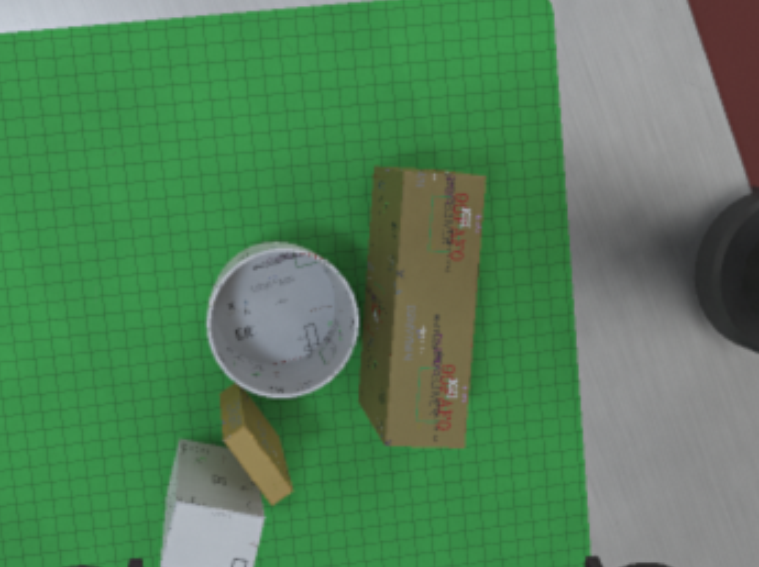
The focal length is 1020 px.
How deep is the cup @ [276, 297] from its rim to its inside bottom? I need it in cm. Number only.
5
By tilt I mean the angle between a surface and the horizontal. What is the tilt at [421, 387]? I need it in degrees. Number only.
0
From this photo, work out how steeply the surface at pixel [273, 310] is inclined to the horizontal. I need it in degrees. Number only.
0
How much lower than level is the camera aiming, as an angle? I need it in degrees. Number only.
77
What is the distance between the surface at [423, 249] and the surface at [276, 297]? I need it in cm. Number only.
10
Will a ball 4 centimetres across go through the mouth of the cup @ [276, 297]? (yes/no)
Yes
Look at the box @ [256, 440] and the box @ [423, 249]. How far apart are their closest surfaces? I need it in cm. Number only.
5
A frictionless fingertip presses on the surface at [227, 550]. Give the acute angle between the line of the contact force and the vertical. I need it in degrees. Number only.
0
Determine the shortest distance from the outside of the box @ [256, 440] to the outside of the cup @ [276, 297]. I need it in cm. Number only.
1
